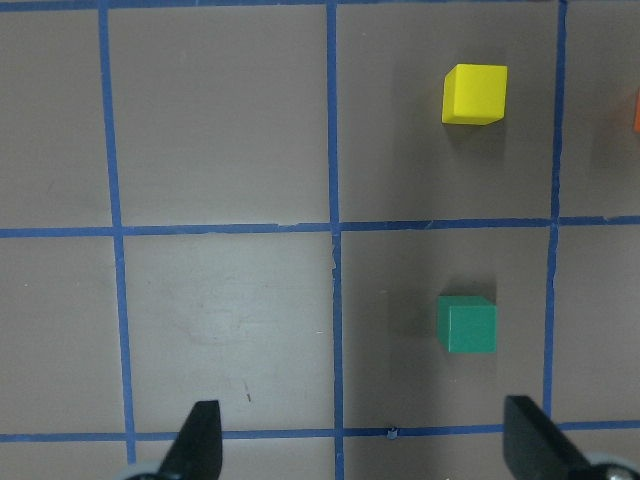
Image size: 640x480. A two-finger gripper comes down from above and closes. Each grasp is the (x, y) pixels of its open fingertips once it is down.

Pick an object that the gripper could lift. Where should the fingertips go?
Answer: [[454, 133], [475, 61]]

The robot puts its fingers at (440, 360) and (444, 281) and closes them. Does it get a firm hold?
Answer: Yes

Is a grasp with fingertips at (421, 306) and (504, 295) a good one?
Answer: Yes

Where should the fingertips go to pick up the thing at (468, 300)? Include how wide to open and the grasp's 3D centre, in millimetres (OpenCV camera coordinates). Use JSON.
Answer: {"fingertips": [[428, 320], [498, 324]], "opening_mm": 76, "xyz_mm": [152, 87, 500]}

